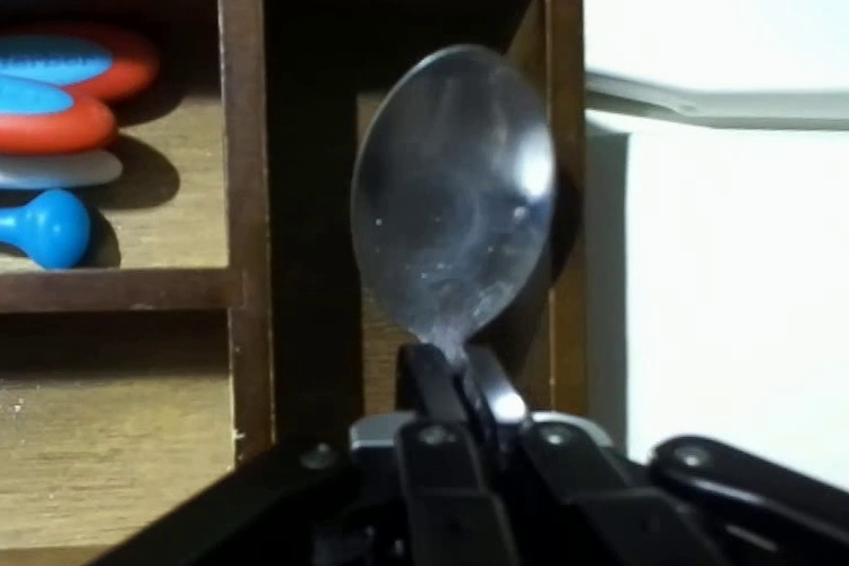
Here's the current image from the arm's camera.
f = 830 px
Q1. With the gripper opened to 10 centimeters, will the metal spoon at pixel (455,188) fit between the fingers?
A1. Yep.

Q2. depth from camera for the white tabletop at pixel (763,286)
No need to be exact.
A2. 24 centimeters.

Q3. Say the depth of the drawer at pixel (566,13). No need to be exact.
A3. 18 centimeters.

